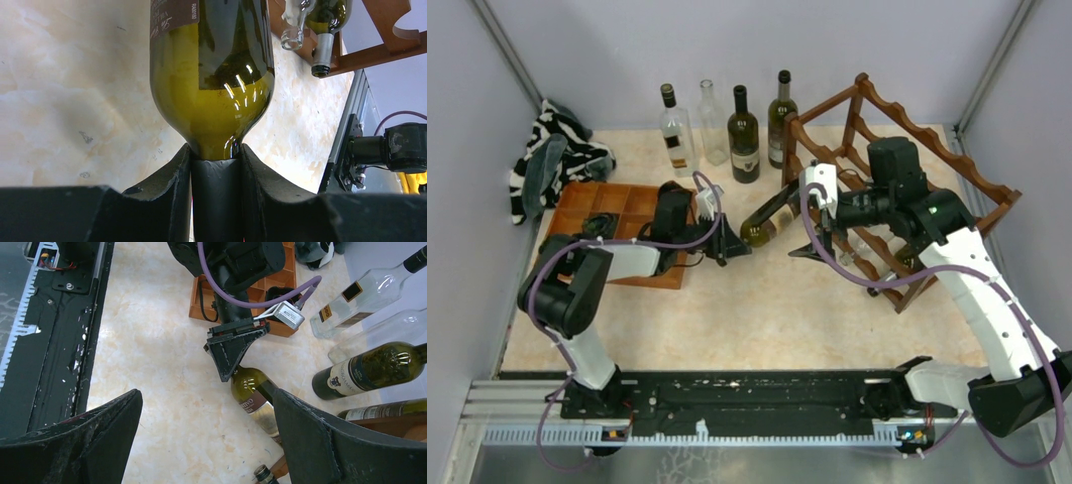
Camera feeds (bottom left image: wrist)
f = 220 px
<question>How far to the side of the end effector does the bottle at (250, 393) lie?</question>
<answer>Right: 6.8 centimeters.</answer>
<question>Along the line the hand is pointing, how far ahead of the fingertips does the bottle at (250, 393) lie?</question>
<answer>12.6 centimeters.</answer>
